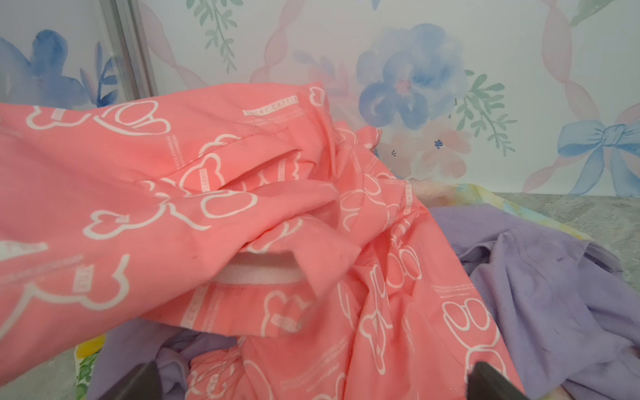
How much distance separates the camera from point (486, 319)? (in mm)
That's 239 mm.
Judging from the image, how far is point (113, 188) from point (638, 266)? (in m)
It's about 0.489 m.
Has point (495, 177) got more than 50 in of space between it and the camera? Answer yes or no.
No
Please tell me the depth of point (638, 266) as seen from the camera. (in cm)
The depth is 35.4 cm.
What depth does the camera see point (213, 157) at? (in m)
Close to 0.188 m.
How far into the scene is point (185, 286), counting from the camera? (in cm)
Its depth is about 11.7 cm.
